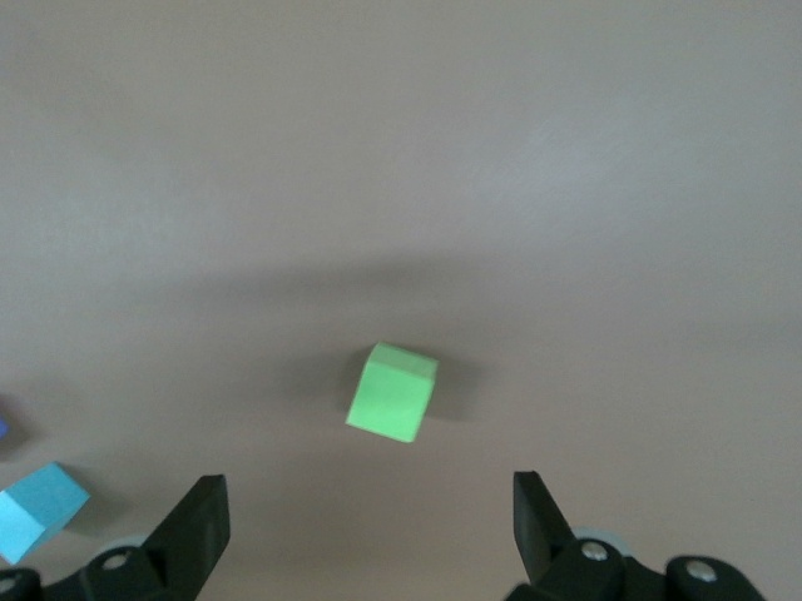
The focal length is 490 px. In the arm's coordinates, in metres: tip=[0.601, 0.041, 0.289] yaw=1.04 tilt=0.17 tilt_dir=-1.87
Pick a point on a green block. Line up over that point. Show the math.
Green block: at (396, 382)
Where the gripper would land: (442, 317)
Gap right in the image ≈ -0.035 m
Gap up in the image ≈ -0.047 m
Image right, in the arm's axes = (cos(yaw), sin(yaw)) = (cos(1.04), sin(1.04)) = (0.506, 0.862)
Image up, in the arm's axes = (-sin(yaw), cos(yaw)) = (-0.862, 0.506)
Move = gap right × image right + gap up × image up = -0.035 × (0.506, 0.862) + (-0.047) × (-0.862, 0.506) = (0.023, -0.054) m
New position = tip + move = (0.601, 0.041) + (0.023, -0.054) = (0.624, -0.013) m
Distance to move = √(0.023² + (-0.054)²) = 0.059 m
Lined up already (within 0.02 m)? 0.059 ≥ 0.02, so no
